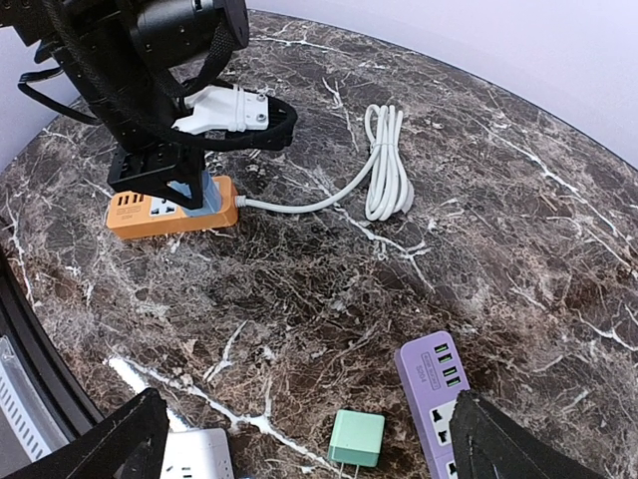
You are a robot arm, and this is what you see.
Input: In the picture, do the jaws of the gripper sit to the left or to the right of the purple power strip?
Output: left
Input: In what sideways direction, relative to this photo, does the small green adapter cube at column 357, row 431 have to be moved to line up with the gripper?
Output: left
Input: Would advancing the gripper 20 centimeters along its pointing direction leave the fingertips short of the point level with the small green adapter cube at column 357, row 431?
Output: no
